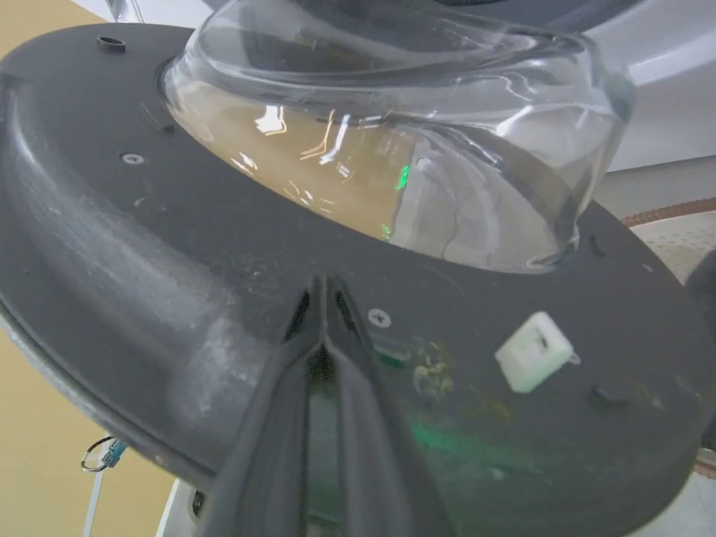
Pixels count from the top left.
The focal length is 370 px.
Prompt: Of the point at [712, 274] and the point at [47, 463], which has the smaller depth?
1) the point at [47, 463]
2) the point at [712, 274]
Response: 2)

Prompt: Which has the larger depth value, the point at [617, 183] or the point at [662, 78]?
1) the point at [662, 78]
2) the point at [617, 183]
Response: 2)

Prompt: Looking at this photo, what's the depth of the point at [700, 143]?
1) 18.2 inches
2) 38.6 inches
3) 8.5 inches
4) 82.0 inches
Response: 1)

Prompt: What's the distance to the point at [611, 19] from the camera position?
1) 54.2 inches
2) 12.4 inches
3) 25.9 inches
Response: 2)

Prompt: Guess how far the point at [16, 517] is from the lens.
1) 67.7 inches
2) 45.5 inches
3) 30.5 inches
4) 20.5 inches
Response: 3)

